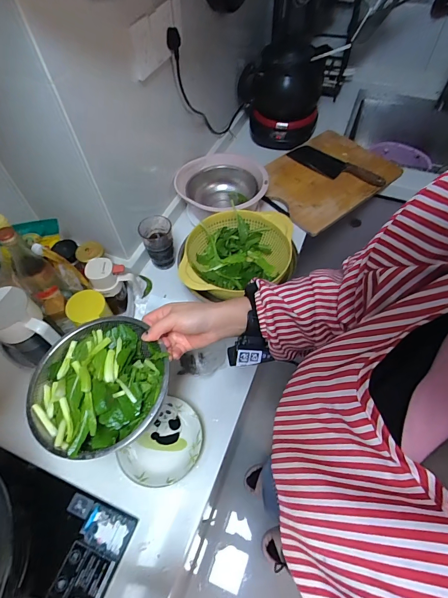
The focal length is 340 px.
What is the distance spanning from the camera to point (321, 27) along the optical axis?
3.729ft

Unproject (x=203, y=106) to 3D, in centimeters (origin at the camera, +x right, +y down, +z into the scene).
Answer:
(-6.9, -65.8, 115.9)

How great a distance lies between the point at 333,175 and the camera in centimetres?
98.6

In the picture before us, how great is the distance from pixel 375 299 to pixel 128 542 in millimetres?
539

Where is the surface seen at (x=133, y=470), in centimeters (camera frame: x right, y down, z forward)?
(-15.4, 29.0, 57.2)

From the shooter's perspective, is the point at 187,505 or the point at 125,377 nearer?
the point at 125,377

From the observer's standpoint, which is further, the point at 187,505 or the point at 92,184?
the point at 92,184

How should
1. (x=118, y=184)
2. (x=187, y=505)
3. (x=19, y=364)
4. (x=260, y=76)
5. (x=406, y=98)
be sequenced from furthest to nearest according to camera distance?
(x=406, y=98) → (x=260, y=76) → (x=118, y=184) → (x=19, y=364) → (x=187, y=505)

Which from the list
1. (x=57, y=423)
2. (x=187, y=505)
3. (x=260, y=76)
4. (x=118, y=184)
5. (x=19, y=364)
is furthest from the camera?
(x=260, y=76)

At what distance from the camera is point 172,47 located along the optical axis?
673 millimetres

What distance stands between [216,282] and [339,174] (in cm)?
52.0

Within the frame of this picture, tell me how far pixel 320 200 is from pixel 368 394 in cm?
79.7

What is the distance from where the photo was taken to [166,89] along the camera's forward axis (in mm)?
828

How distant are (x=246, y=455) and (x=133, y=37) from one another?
1242mm

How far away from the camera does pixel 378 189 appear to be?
0.95 meters

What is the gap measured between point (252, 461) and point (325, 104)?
1307 millimetres

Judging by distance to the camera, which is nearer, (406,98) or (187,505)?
(187,505)

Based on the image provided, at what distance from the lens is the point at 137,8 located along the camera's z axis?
0.58 metres

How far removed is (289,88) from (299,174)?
273 millimetres

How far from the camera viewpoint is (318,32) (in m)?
1.15

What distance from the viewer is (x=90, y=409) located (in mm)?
411

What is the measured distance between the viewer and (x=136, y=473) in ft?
1.87

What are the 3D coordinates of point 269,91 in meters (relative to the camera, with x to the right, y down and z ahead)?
(0.138, -0.632, 1.033)
